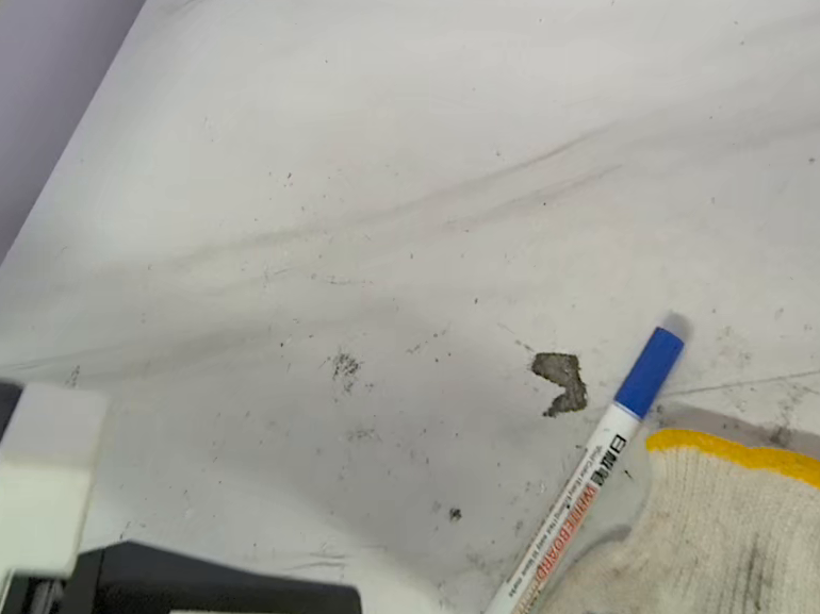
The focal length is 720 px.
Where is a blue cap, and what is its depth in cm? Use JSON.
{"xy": [645, 379], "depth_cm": 28.9}
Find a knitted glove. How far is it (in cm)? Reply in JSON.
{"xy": [723, 574], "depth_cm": 25.1}
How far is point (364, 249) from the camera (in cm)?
41.0
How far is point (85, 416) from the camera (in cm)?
16.3
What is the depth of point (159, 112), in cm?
58.3
